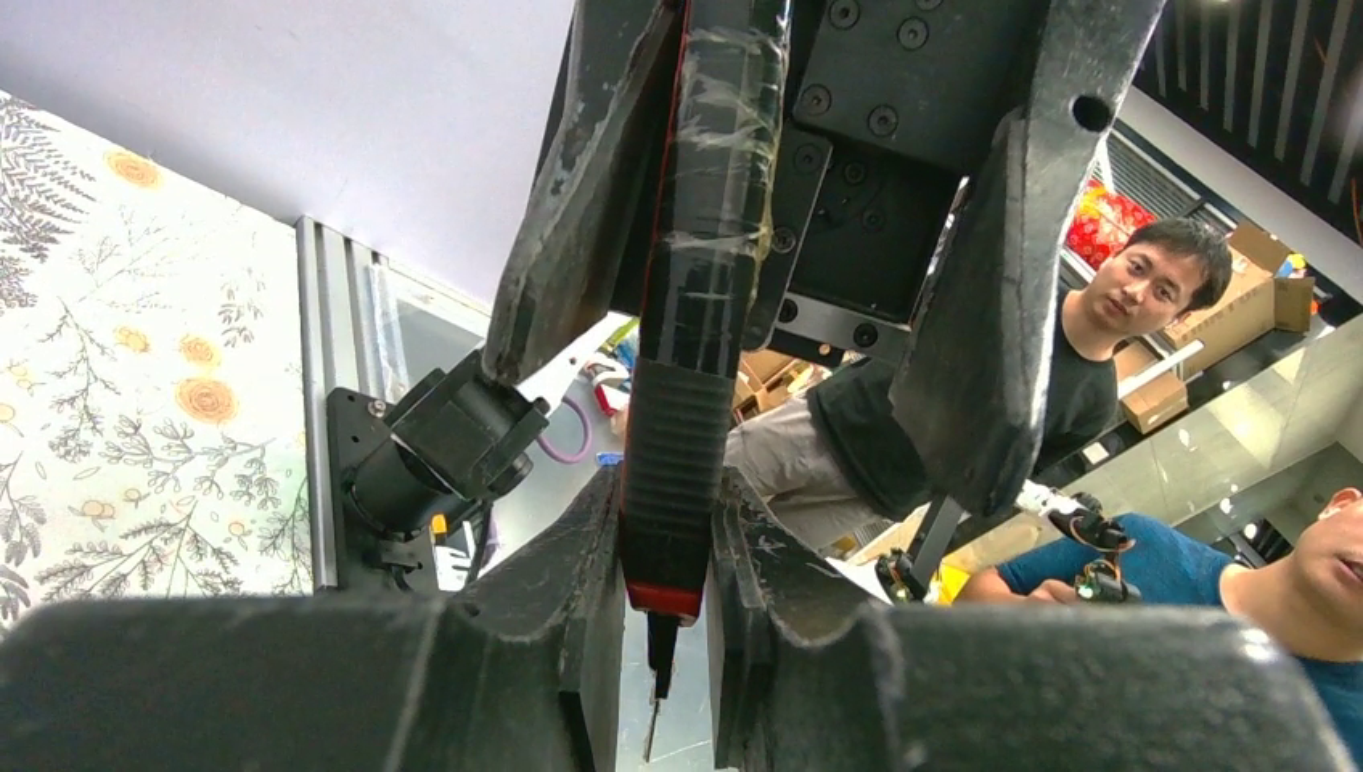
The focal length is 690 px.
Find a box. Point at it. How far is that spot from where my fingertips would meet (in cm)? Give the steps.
Where the fingertips would meet: at (674, 480), depth ≈ 14.9 cm
Box: at (1265, 304), depth ≈ 309.3 cm
Forward = object depth - fingertip depth = 309.3 - 14.9 = 294.4 cm
Right of the fingertips ≈ 263.2 cm
Down from the fingertips ≈ -41.9 cm
Total distance = √(forward² + right² + down²) = √(294.4² + 263.2² + (-41.9)²) = 397.1 cm
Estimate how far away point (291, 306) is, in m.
0.564
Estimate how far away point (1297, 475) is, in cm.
380.0
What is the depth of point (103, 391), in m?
0.399
